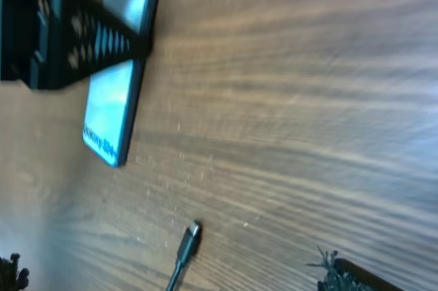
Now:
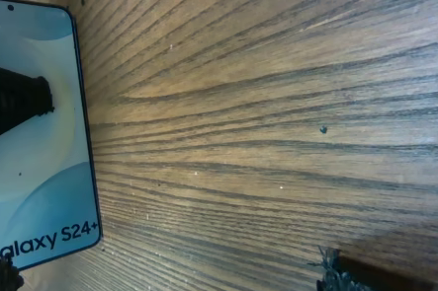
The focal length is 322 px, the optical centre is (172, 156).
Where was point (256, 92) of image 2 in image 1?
[292, 30]
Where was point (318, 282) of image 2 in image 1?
on the gripper
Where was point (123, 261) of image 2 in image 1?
[146, 166]
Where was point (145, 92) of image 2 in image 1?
[200, 25]
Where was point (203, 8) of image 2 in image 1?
out of view
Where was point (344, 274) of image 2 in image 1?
on the gripper
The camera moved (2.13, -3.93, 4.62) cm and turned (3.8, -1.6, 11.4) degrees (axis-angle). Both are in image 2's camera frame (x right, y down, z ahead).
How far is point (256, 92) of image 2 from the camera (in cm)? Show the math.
In image 1: (292, 30)
Lens distortion: small
Without the rotation = (292, 30) rotated by (-3.8, 1.6, -11.4) degrees = (274, 31)
Disparity in y = 31 - 92 = -61 px
Pixels from centre = 31 - 156 = -125 px
Depth = (focal length * move down - pixels from centre * move ahead) / disparity = (322 * (-3.93) - (-125) * 4.62) / (-61) = (-1265.46 - (-577.5)) / (-61) = -687.96 / (-61) = 11.3 cm
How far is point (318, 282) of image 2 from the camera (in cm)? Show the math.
In image 1: it moves with the camera, so can't triangulate
Estimated depth: about 10.3 cm
